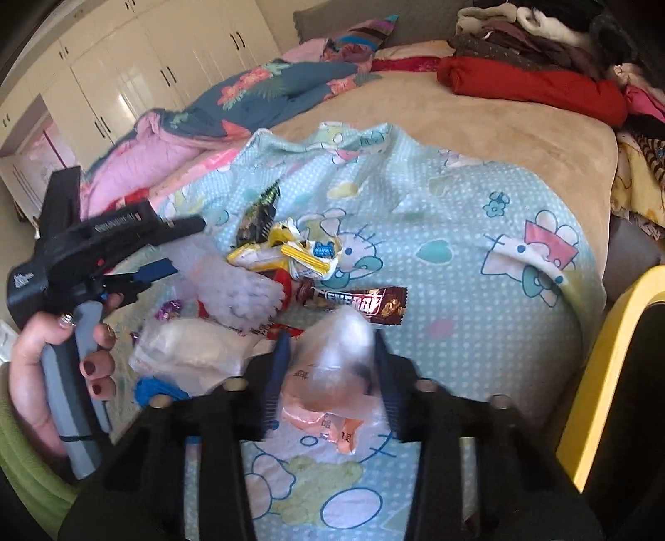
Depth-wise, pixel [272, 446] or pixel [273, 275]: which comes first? pixel [272, 446]
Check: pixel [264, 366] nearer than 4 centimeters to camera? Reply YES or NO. NO.
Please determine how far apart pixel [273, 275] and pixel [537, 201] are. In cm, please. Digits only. 23.3
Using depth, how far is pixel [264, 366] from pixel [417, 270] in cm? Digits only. 13.1
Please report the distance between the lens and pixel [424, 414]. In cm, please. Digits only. 6.6
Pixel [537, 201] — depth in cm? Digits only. 15.5
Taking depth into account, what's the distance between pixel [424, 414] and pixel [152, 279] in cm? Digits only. 24.9
